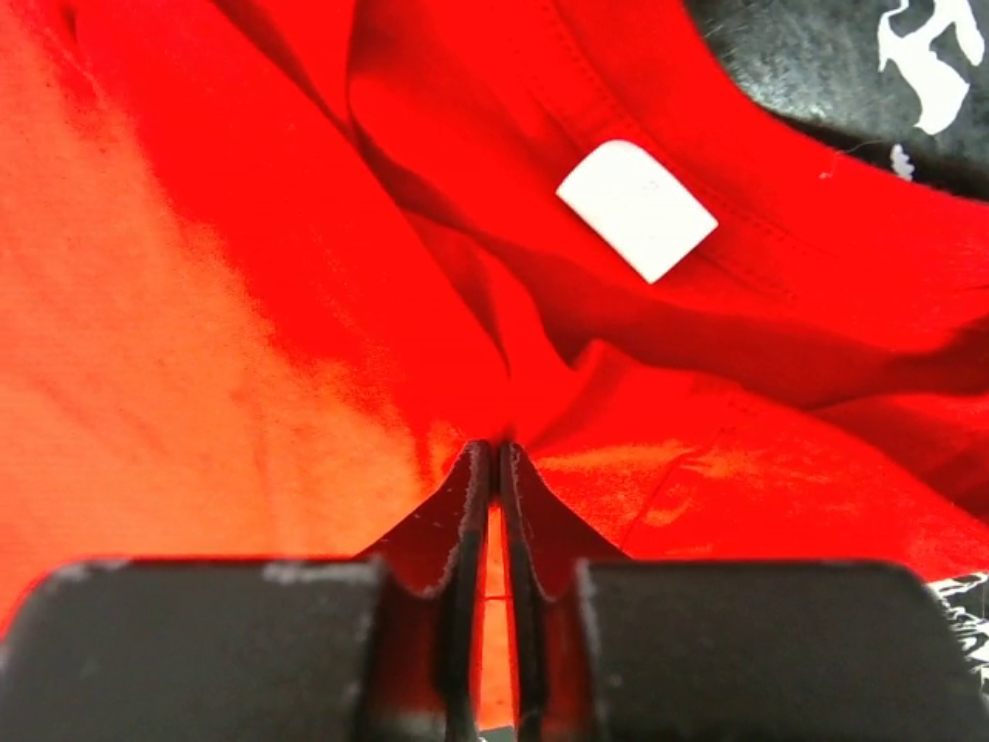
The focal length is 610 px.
### Would you be wrong to say the red cloth seen at (297,266) is in neither the centre nor the right of the picture?
no

### Would panning the wrist camera slightly left bring the red cloth seen at (297,266) nearer the image centre?
yes

